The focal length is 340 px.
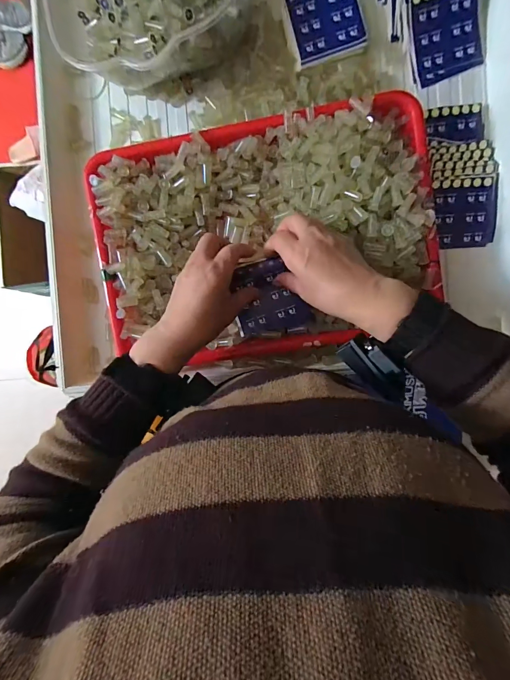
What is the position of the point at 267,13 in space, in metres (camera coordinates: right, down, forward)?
(0.016, -0.402, 0.416)

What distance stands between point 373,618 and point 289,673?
3.9 centimetres

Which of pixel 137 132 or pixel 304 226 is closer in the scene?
pixel 304 226

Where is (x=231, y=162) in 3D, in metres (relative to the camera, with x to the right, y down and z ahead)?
(-0.027, -0.205, 0.390)

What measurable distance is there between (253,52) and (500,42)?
0.284m

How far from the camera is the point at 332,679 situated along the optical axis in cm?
12.4

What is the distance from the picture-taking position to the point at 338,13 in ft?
1.293

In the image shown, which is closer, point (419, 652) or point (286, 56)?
point (419, 652)

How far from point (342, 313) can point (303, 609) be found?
0.752 feet

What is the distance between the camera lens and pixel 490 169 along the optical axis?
0.403m

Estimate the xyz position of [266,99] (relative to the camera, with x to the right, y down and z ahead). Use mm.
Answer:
(14, -285, 400)

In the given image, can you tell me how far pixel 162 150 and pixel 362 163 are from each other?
0.229 metres

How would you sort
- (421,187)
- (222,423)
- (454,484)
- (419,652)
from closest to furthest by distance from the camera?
(419,652) < (454,484) < (222,423) < (421,187)

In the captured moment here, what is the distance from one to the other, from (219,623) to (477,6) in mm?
619

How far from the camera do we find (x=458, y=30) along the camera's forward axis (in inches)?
15.54

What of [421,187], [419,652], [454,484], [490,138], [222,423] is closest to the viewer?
[419,652]

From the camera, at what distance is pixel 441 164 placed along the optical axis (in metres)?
0.402

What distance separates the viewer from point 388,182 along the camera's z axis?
0.366 metres

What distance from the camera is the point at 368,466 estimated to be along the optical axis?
19.4 centimetres

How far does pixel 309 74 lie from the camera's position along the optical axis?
0.397 m

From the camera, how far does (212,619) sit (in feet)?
0.463

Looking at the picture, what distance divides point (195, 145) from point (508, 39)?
369 millimetres
